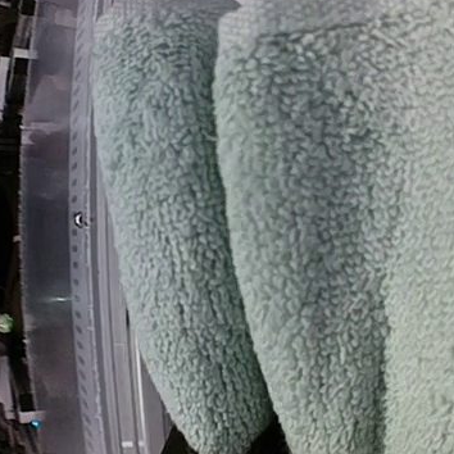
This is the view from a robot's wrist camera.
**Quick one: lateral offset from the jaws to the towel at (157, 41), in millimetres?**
13 mm to the left

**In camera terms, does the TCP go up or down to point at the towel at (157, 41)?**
up

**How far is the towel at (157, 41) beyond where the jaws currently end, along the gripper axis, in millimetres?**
about 20 mm

